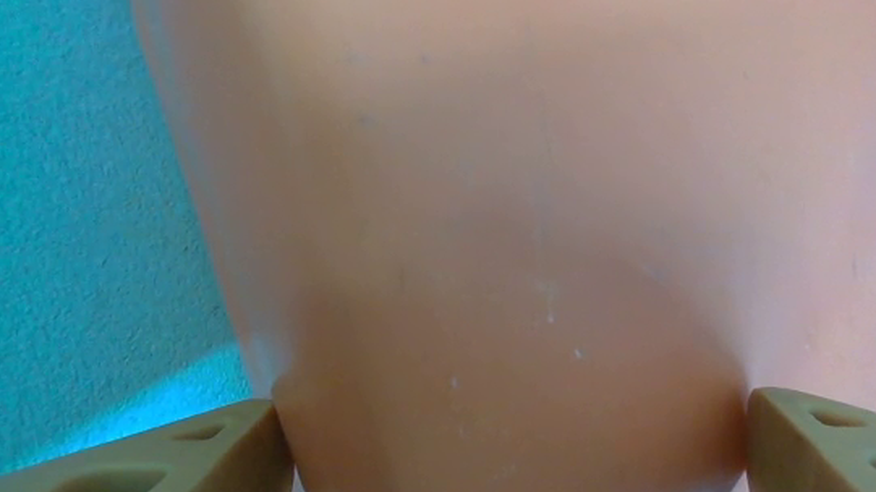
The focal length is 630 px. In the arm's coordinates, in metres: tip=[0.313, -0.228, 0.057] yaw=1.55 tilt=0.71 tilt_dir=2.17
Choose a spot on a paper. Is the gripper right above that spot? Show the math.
Paper: at (528, 209)
Going straight down, the gripper lands at: (510, 420)
Error right in the picture ≈ -0.007 m, after correcting for the viewing angle (in raw pixels, the point is right of the landing spot)
Error up in the picture ≈ 0.033 m
Picture right, in the arm's axes = (cos(yaw), sin(yaw)) = (cos(1.55), sin(1.55)) = (0.021, 1.000)
Picture up, in the arm's axes = (-sin(yaw), cos(yaw)) = (-1.000, 0.021)
Move = error right * picture right + error up * picture up = -0.007 * (0.021, 1.000) + 0.033 * (-1.000, 0.021) = (-0.033, -0.006) m
New position = tip + move = (0.313, -0.228) + (-0.033, -0.006) = (0.280, -0.234) m
Length of the move = sqrt((-0.033)^2 + (-0.006)^2) = 0.034 m
Lined up (within 0.02 m)? 0.034 >= 0.02, so no
